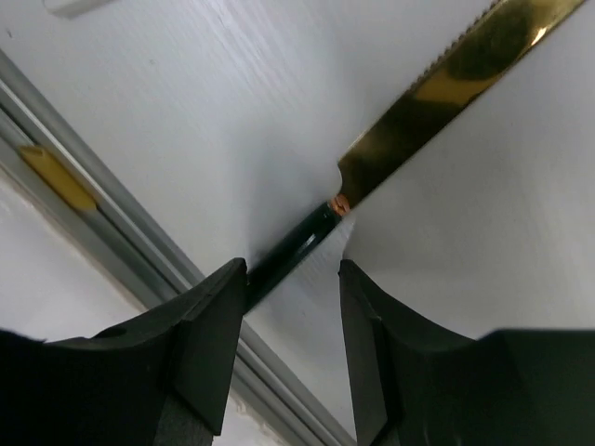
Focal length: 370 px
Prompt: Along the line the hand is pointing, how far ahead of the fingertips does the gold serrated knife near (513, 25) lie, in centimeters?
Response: 1.5cm

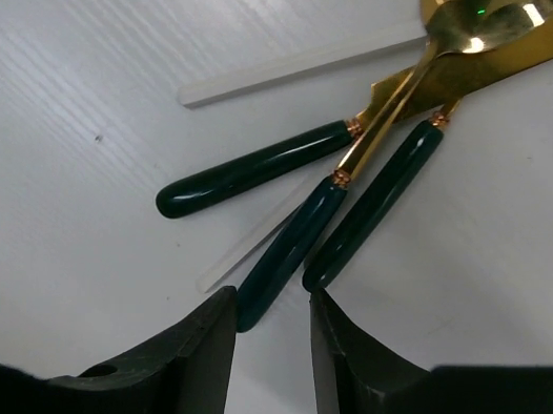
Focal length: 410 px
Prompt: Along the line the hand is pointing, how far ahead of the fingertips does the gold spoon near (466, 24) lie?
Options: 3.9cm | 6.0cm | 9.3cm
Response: 6.0cm

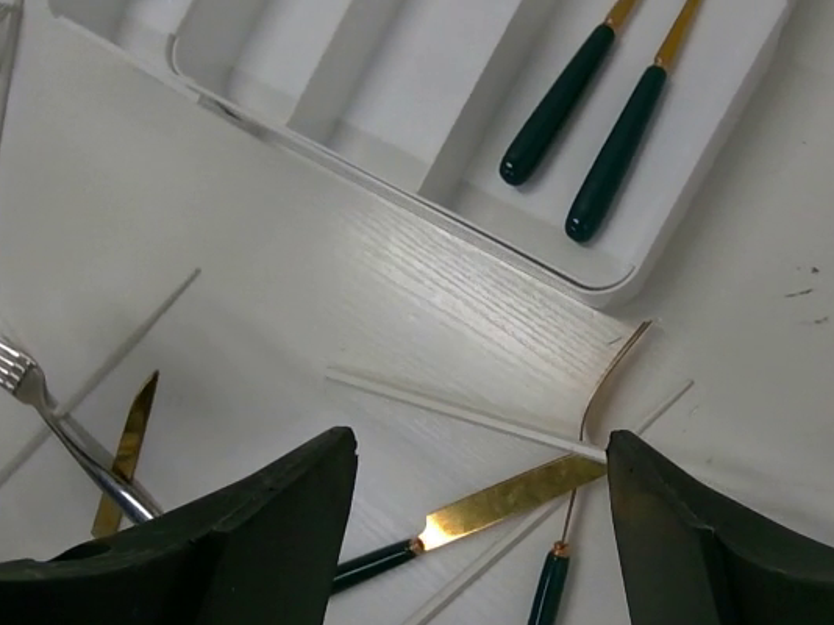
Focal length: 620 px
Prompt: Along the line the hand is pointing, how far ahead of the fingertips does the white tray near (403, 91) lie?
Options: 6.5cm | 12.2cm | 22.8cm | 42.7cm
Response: 22.8cm

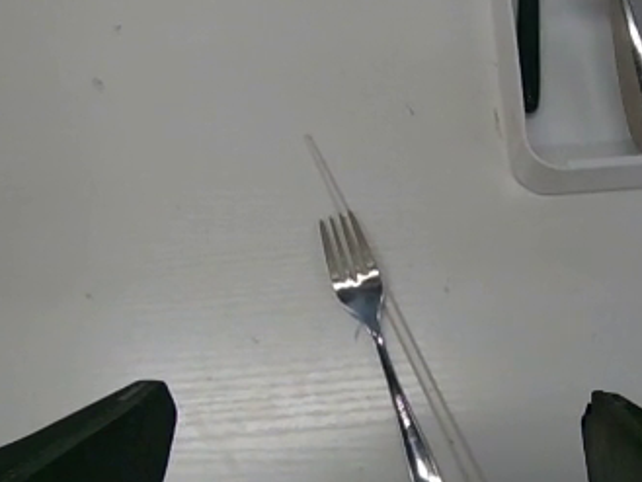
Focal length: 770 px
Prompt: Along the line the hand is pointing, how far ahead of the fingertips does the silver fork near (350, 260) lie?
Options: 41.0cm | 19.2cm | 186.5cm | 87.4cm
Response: 19.2cm

